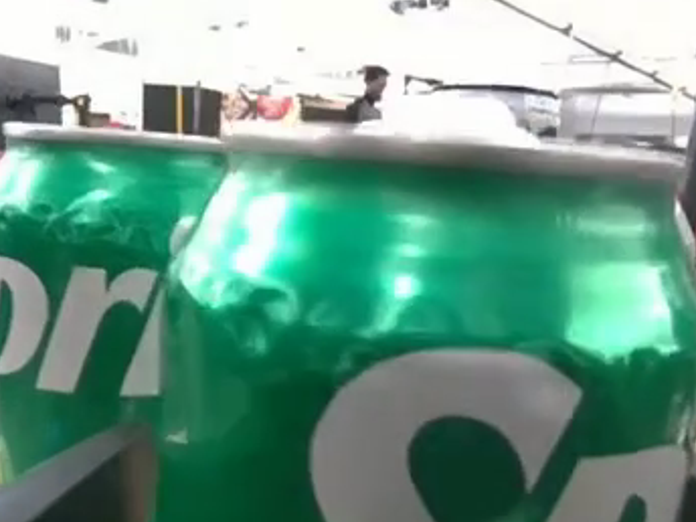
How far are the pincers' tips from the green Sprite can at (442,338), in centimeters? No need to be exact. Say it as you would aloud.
Five centimetres.
